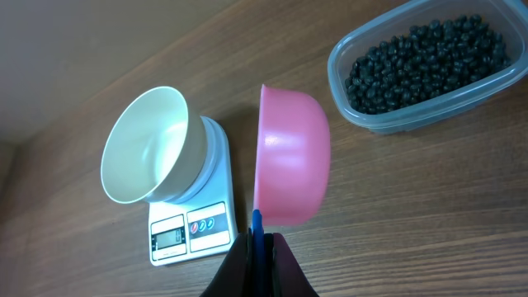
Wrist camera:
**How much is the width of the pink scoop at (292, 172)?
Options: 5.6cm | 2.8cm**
2.8cm

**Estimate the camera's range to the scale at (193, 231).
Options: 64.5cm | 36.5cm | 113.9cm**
36.5cm

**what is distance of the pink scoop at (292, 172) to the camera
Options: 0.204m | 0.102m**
0.102m

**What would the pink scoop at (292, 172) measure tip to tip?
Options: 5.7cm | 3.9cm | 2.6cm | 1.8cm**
5.7cm

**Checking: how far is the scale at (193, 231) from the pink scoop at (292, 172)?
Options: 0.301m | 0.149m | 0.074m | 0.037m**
0.301m

